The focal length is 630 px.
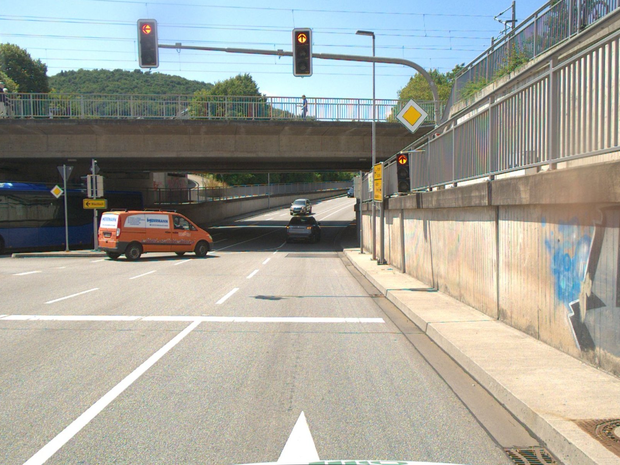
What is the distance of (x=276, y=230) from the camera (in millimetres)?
50772

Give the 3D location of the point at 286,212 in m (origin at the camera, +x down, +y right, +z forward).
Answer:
(-2.19, -2.77, 72.27)

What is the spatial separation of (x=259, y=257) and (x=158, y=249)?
421cm

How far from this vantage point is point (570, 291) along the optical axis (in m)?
6.71

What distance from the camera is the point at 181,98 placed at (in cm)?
3265

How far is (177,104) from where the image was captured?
107ft

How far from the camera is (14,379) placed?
20.7 ft

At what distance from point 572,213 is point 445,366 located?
6.85 ft

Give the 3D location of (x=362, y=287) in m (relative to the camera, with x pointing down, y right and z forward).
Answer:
(1.29, 1.30, 15.35)

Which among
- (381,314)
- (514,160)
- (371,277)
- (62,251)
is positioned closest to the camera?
(514,160)

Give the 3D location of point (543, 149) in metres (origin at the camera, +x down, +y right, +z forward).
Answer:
(-0.97, 2.86, 7.58)

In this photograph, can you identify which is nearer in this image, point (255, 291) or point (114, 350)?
point (114, 350)

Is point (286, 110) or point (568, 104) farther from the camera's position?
point (286, 110)

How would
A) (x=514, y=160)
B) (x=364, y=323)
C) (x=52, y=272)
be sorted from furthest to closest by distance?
1. (x=52, y=272)
2. (x=364, y=323)
3. (x=514, y=160)

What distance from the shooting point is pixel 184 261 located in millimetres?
24561

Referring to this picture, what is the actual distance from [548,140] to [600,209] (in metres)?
1.70

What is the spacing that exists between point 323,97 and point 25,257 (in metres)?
16.6

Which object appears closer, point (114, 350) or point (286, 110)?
point (114, 350)

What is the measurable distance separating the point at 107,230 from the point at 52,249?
10.6 m

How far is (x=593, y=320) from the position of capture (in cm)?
618

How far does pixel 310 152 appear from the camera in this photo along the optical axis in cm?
3647

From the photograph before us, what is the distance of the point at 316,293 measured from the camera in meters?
14.2

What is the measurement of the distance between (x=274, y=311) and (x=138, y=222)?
15.6 m
